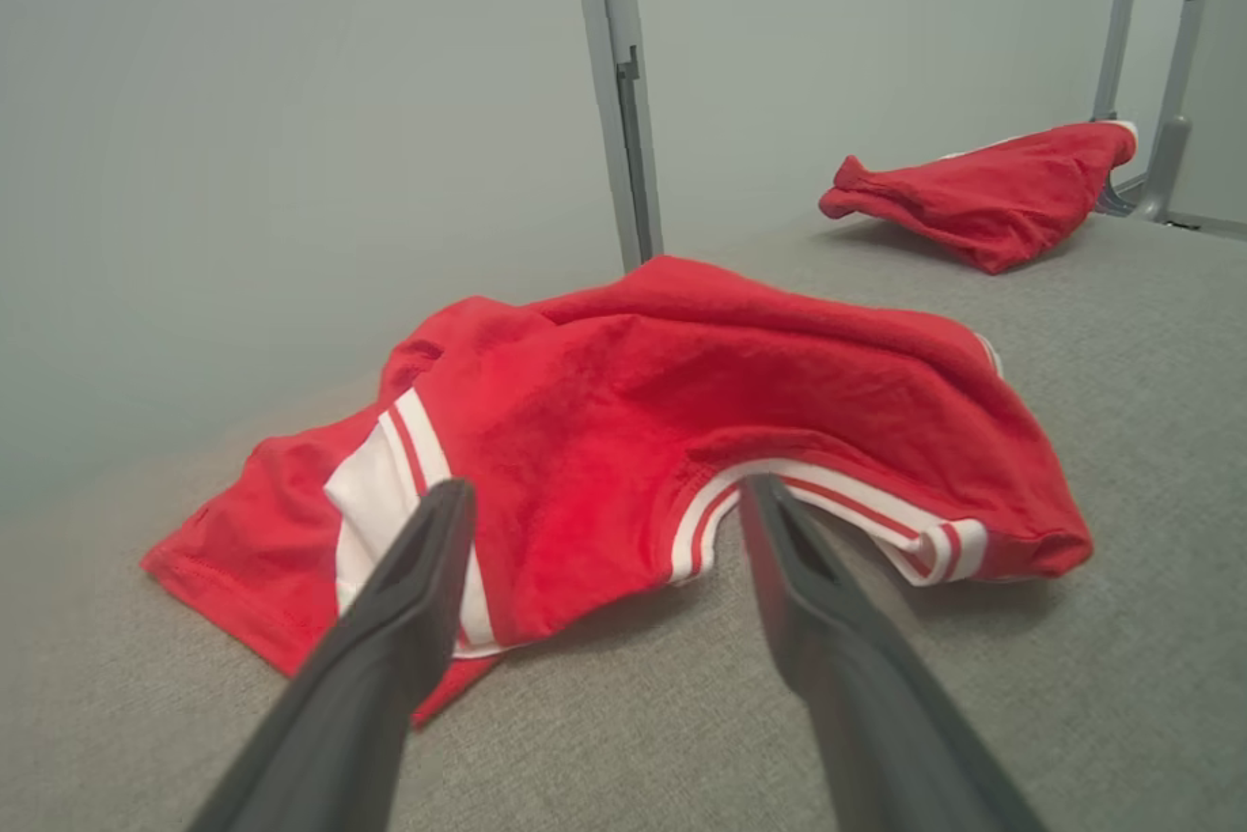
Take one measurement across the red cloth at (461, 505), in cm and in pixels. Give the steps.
True size ≈ 32.5 cm
Edge pixels: (157, 576), (1002, 381)
Size in the image = √((1002 - 157)² + (576 - 381)²) = 867 px
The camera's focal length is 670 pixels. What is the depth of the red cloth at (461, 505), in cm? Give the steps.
Depth = focal length · true size / size in the image = 670 · 32.5 / 867 = 25.1 cm
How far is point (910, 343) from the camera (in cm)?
21.9
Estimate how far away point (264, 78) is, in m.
0.58
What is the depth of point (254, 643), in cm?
23.7
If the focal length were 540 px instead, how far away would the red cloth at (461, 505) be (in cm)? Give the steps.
Depth = focal length · true size / size in the image = 540 · 32.5 / 867 = 20.2 cm
